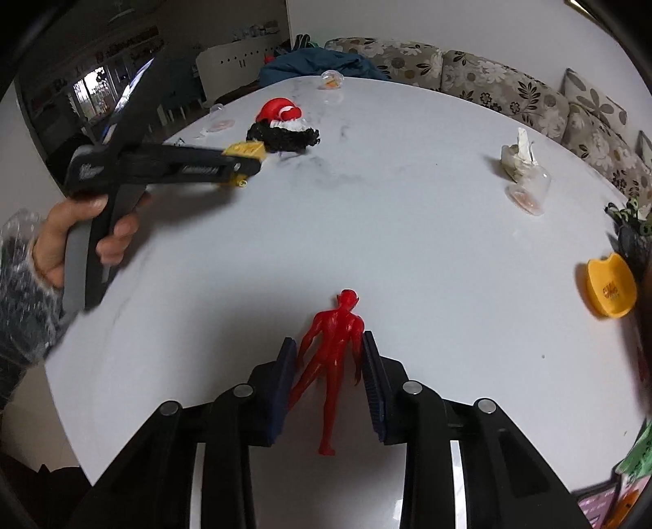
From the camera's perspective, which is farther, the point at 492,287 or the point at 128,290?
the point at 128,290

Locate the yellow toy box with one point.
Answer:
(245, 151)

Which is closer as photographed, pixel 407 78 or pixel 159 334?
pixel 159 334

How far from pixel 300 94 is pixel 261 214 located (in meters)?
0.381

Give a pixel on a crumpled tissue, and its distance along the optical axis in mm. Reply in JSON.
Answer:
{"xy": [518, 159], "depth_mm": 181}

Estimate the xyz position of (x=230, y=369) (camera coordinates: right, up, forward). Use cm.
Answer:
(-5.4, -4.8, 12.7)

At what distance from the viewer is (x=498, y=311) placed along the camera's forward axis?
0.427 feet

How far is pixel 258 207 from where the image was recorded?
0.199m

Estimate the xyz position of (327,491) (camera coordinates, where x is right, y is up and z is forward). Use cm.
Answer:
(0.0, -9.8, 8.8)

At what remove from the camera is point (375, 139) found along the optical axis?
252 mm

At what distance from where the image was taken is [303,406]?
11.5 centimetres

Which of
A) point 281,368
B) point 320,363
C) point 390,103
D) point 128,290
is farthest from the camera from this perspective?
point 390,103

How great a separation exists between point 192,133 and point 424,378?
50.1cm

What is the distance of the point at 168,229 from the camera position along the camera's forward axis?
0.200 meters

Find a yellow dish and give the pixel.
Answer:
[609, 285]

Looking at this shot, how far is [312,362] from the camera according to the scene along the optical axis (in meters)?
0.121

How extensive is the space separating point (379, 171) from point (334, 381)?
18.5 centimetres

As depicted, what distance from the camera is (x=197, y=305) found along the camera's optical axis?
0.152m

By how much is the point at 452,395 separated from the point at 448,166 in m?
0.214

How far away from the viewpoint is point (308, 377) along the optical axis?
119mm
